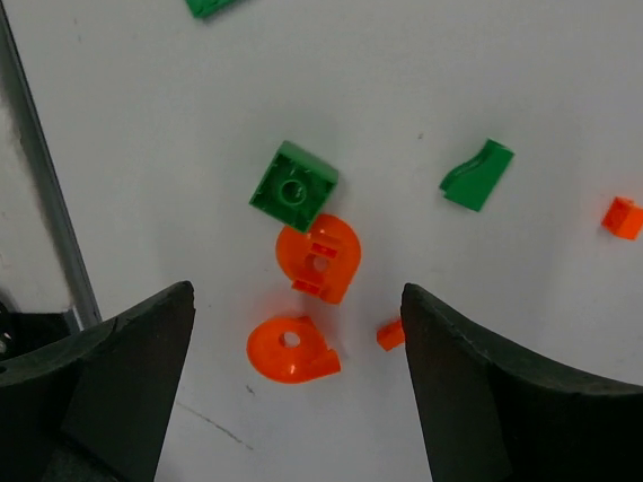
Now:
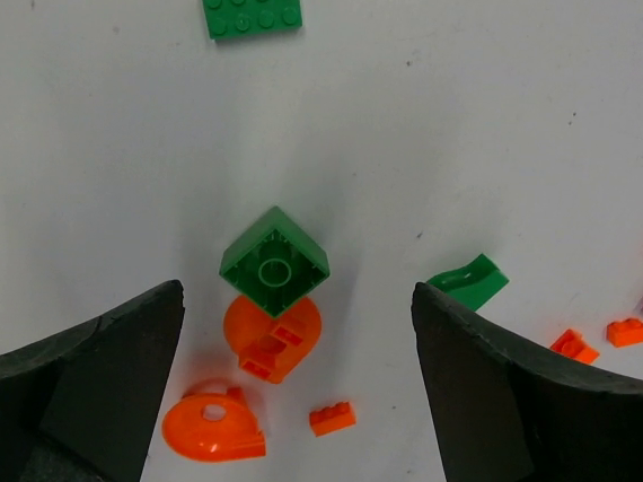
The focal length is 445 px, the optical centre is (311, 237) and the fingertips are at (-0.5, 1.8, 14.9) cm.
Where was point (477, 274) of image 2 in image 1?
[484, 157]
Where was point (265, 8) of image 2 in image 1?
out of view
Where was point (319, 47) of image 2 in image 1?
out of view
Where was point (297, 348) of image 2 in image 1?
[341, 263]
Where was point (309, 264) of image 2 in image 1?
[318, 177]
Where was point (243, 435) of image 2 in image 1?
[314, 354]
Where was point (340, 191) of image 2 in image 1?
[335, 113]
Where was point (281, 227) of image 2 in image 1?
[286, 151]
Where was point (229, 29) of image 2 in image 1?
[204, 6]
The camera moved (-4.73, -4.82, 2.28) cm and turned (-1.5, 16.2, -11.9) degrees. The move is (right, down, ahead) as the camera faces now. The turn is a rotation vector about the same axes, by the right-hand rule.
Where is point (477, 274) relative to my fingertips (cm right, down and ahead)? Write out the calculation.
Same point in image 1: (484, 157)
Lens distortion: small
With the camera's turn undone = (484, 157) rotated by (1.5, -16.2, 11.9) degrees = (364, 173)
Shift in x = 364 - 477 = -113 px
Pixels from centre = 364 - 311 = 53 px
Depth = (focal length * move right - pixels from centre * move ahead) / shift = (445 * (-4.73) - 53 * 2.28) / (-113) = (-2104.85 - 120.84) / (-113) = -2225.69 / (-113) = 19.7 cm
Right of the camera = (x - centre x) * depth / focal length = (477 - 311) * 19.7 / 445 = 7.3 cm
Down from the camera = (y - centre y) * depth / focal length = (274 - 237) * 19.7 / 445 = 1.6 cm
From the fingertips = (right, down, depth) - fingertips = (7.3, 1.6, 19.7) - (-0.5, 1.8, 14.9) = (7.8, -0.2, 4.8) cm
Is that point where the fingertips would close? no
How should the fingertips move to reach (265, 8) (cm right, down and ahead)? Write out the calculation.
Same point in image 1: out of view, so can't triangulate
Depth by eye: about 14.7 cm
Right of the camera = (x - centre x) * depth / focal length = (265 - 311) * 14.7 / 445 = -1.5 cm
Down from the camera = (y - centre y) * depth / focal length = (8 - 237) * 14.7 / 445 = -7.6 cm
From the fingertips = (right, down, depth) - fingertips = (-1.5, -7.6, 14.7) - (-0.5, 1.8, 14.9) = (-1.0, -9.4, -0.2) cm
Is that point where the fingertips would close? no
